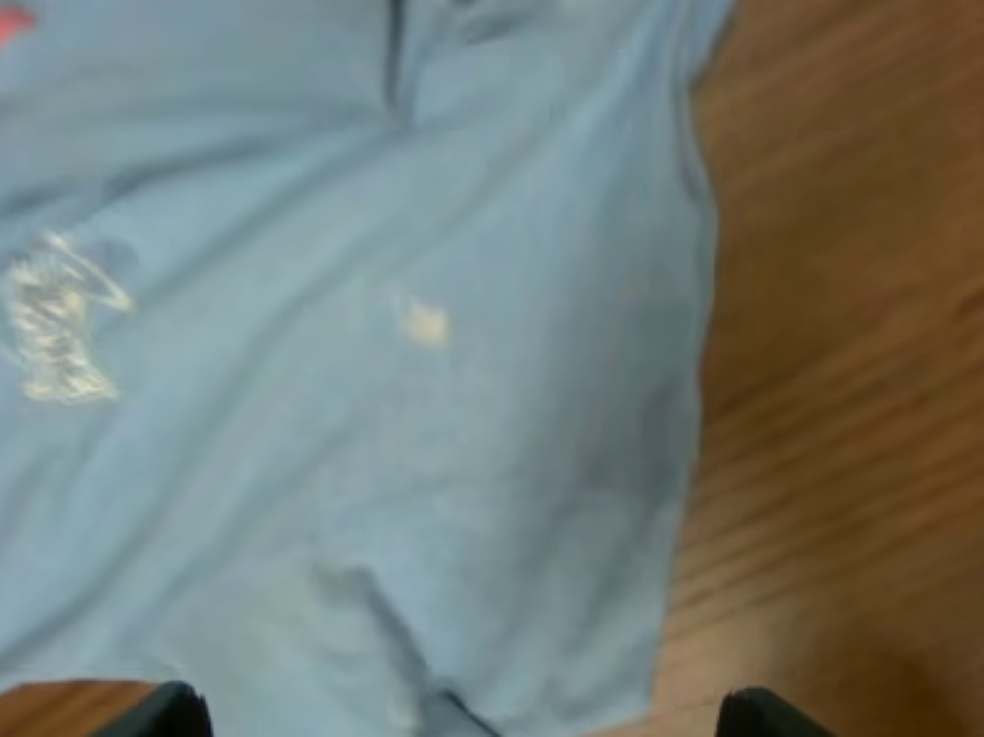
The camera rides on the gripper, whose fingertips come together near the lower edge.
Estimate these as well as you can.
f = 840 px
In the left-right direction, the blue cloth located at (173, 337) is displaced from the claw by 4.0 inches left.
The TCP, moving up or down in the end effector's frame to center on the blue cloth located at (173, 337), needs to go 0.8 inches down.
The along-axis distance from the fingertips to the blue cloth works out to 8.0 inches.
